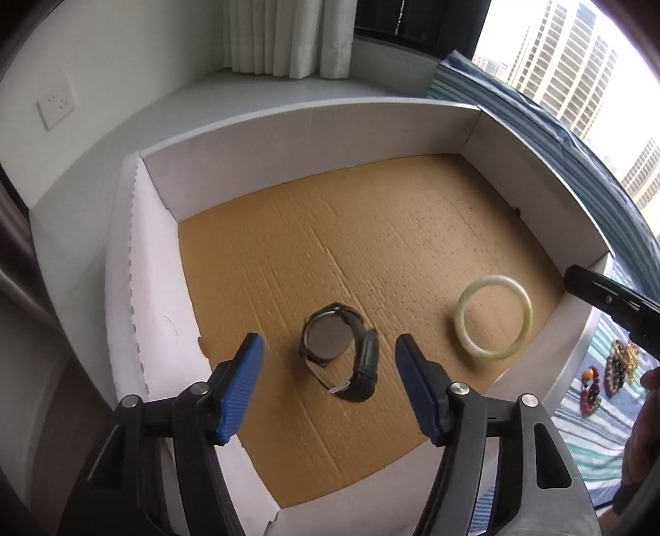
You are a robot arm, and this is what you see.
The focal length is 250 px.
Of the white box @ (288, 136) and the white sill @ (264, 95), the shallower in depth is the white box.
The distance from the white sill @ (264, 95) to the white box @ (288, 136) is 32.4 cm.
Straight-line distance, the spot at (199, 71) to the spot at (293, 158): 59.6 cm.
Of the spot at (293, 158) and the spot at (505, 370), the camera is closer to the spot at (505, 370).
From the lens, the spot at (124, 342) is about 8.7 cm away.
The spot at (199, 71) has a depth from the camera of 47.9 cm.
